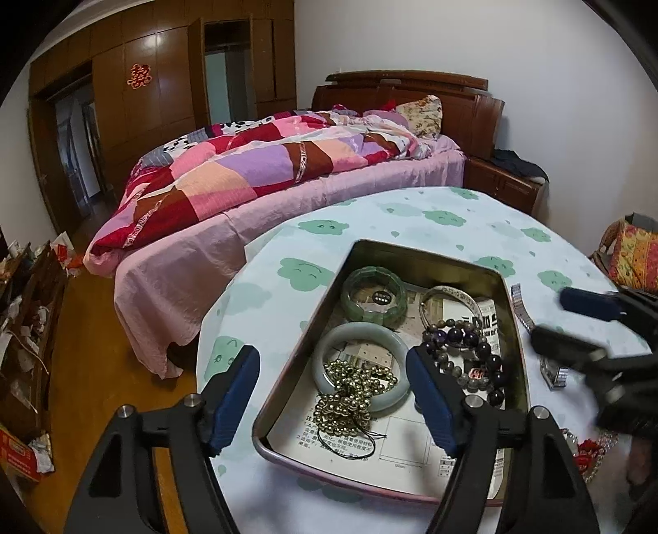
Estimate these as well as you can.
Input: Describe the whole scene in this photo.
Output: A bedroom is seen from a gripper with dark jaws, facing a table covered with a pale cloth that has green cloud patterns. On the table is a rectangular tray of bangles and beaded jewelry lying on printed paper. Behind it are a bed with a colorful patchwork quilt, a wooden headboard, and brown wood paneling with a red decoration.
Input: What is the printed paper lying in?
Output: The printed paper is lying in the rectangular tray on the table.
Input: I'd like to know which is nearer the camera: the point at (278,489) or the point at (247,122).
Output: the point at (278,489)
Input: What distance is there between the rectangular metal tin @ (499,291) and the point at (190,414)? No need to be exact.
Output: 24cm
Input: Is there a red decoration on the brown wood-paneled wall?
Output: Yes, a red decoration is on the wood paneling.
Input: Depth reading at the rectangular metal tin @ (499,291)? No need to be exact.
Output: 20cm
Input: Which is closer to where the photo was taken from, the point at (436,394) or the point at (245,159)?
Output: the point at (436,394)
